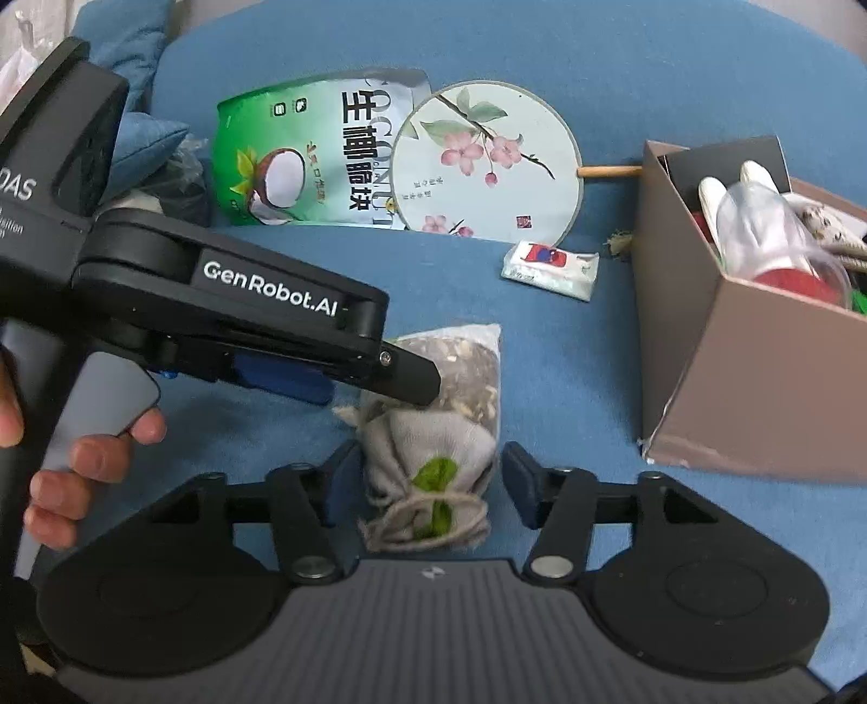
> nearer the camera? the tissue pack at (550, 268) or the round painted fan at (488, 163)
The tissue pack
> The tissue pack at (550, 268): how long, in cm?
7.5 centimeters
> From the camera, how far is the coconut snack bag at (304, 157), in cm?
40.6 centimeters
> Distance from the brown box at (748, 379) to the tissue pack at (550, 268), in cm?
18.8 centimeters
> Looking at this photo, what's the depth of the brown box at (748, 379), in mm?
138 millimeters
